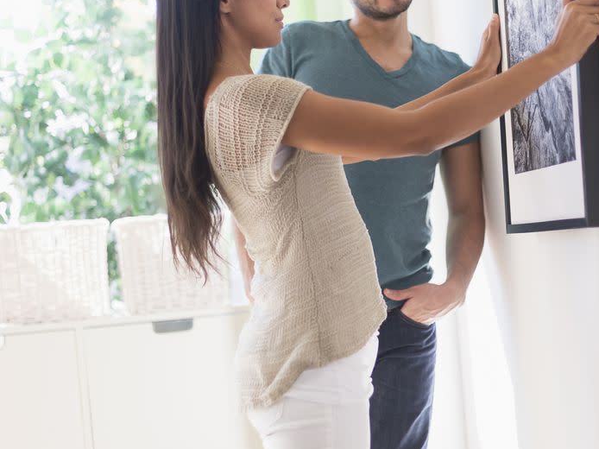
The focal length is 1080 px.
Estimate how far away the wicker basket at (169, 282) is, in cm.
272.7
